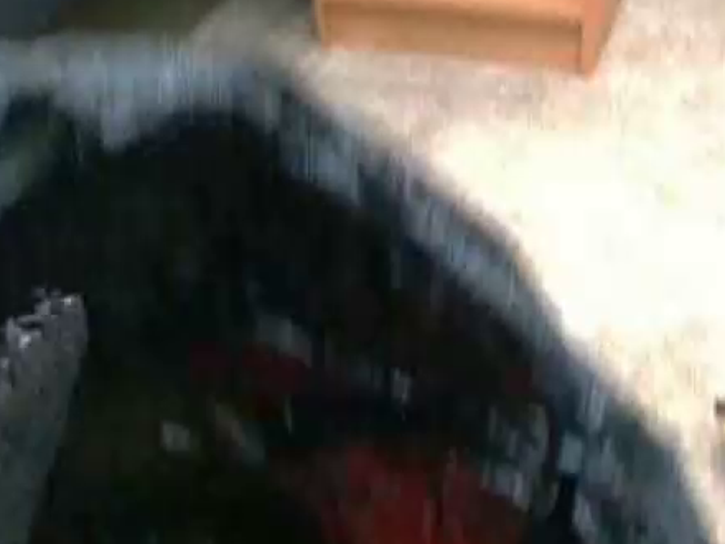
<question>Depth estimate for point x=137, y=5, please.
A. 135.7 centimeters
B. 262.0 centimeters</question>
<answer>A. 135.7 centimeters</answer>
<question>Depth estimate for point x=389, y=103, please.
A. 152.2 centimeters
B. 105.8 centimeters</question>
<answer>B. 105.8 centimeters</answer>
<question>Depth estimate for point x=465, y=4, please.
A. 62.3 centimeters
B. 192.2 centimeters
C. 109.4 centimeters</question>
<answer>C. 109.4 centimeters</answer>
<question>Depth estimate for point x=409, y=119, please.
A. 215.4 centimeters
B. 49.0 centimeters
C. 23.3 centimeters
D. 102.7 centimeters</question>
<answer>D. 102.7 centimeters</answer>
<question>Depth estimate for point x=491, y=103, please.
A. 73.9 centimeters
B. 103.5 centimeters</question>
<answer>B. 103.5 centimeters</answer>
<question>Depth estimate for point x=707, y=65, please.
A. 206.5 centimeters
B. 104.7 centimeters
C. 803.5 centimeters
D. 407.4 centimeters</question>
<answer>B. 104.7 centimeters</answer>
